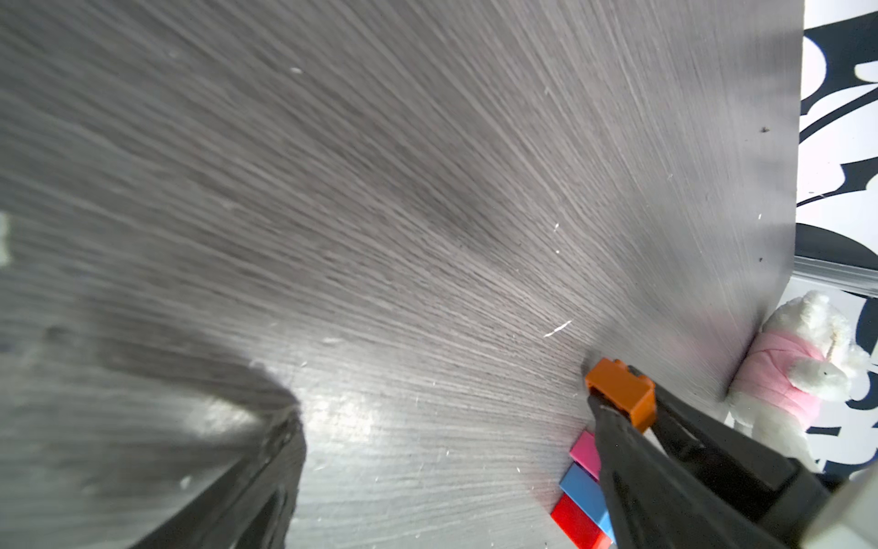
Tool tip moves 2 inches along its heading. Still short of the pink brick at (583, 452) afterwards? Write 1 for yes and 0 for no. 1
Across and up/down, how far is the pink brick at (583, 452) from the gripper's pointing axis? right: 3.9 inches and down: 4.8 inches
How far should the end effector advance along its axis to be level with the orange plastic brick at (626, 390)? 2.4 inches
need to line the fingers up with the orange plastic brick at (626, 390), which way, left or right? right
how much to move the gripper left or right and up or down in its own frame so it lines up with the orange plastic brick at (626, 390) right: 4.0 inches and down: 1.8 inches
